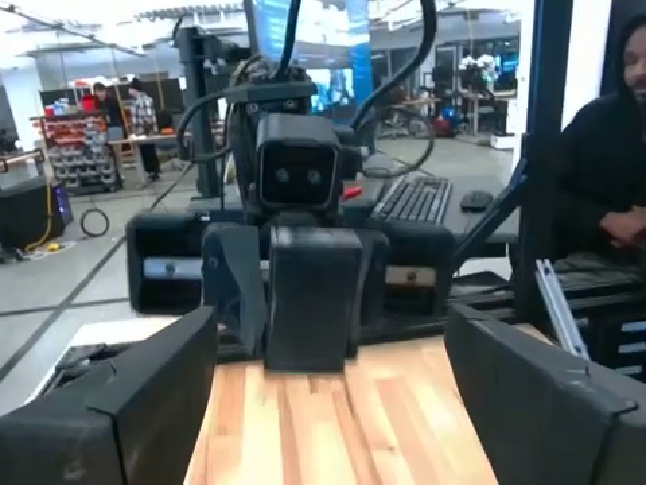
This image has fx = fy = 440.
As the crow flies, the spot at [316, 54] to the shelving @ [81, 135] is 4414 mm.
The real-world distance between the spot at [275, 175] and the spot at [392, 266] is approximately 83 mm.
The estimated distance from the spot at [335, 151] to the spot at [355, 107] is 1163 mm.
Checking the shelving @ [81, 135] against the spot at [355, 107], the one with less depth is the spot at [355, 107].
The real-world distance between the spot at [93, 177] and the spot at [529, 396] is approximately 5403 mm.
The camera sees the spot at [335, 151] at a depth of 238 mm.
